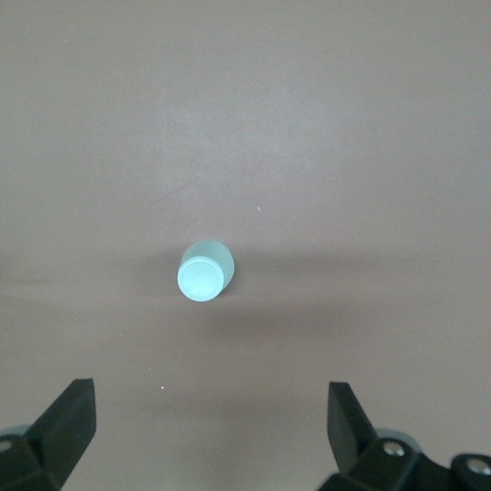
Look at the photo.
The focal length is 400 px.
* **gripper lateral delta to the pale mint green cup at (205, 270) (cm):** 3.0 left
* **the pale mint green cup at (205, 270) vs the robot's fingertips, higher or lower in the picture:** higher
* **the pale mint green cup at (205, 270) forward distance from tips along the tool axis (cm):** 30.9
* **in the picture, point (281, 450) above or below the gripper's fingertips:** below
